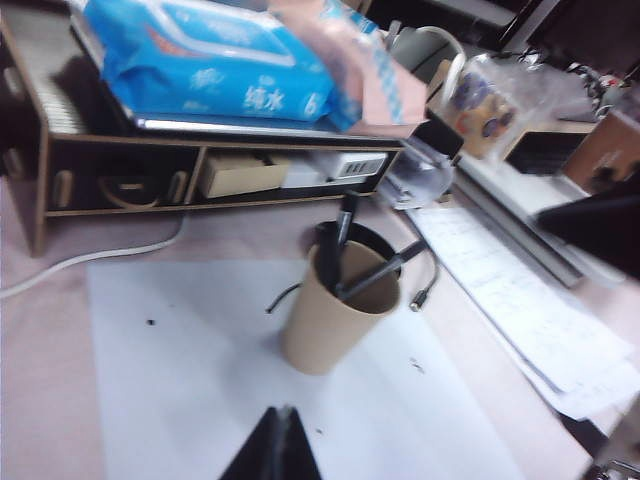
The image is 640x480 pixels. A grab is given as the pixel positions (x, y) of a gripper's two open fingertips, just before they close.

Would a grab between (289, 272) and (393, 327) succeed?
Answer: Yes

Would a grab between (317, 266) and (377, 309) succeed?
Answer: No

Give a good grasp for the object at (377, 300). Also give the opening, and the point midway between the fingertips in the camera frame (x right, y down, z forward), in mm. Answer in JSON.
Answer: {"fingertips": [[298, 255], [396, 320]], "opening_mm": 90, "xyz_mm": [14, 36, 348]}

